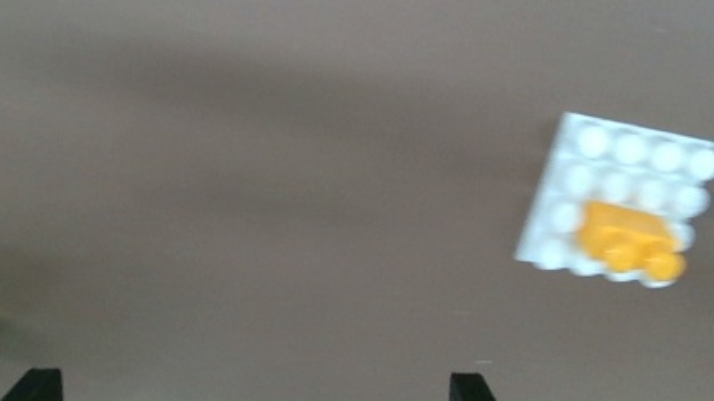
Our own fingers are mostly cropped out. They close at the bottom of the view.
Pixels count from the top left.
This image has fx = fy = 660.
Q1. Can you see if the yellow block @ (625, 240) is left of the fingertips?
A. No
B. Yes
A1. A. No

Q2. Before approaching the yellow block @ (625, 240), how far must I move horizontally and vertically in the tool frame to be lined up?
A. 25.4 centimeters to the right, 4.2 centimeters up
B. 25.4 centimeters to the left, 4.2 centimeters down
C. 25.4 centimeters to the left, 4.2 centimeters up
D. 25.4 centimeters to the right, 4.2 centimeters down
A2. D. 25.4 centimeters to the right, 4.2 centimeters down

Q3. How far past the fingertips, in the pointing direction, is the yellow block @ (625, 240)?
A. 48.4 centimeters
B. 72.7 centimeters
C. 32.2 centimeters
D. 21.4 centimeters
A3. C. 32.2 centimeters

